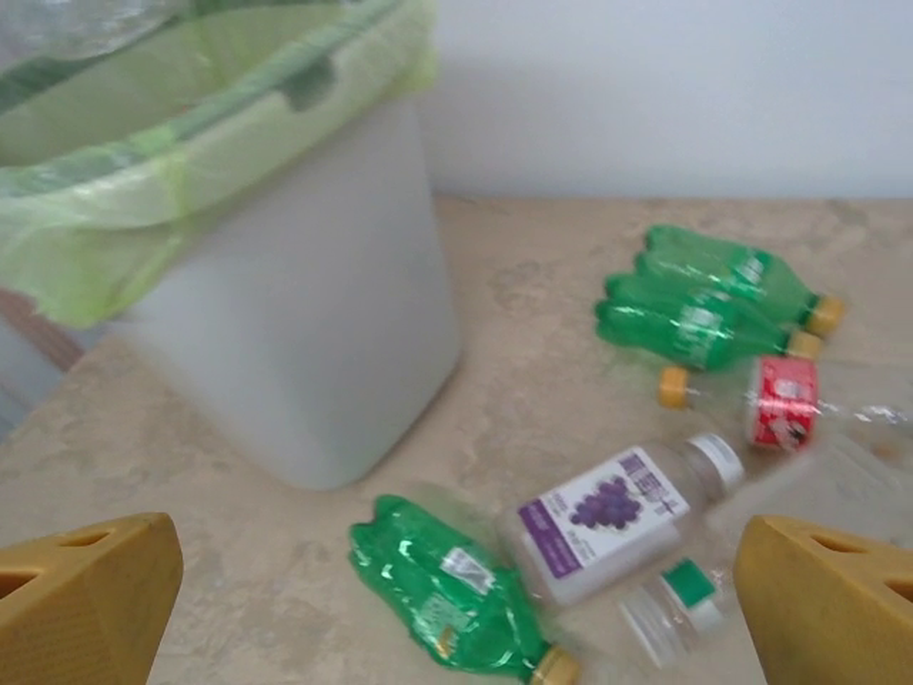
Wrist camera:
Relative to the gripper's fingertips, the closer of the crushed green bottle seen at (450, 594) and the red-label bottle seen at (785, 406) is the crushed green bottle.
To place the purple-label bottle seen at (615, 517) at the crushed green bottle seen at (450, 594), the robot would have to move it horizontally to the left in the image.
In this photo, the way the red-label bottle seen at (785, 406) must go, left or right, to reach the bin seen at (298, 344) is left.
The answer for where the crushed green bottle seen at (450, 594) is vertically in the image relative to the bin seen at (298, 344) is down.
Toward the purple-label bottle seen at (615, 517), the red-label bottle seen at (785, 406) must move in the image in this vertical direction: down.
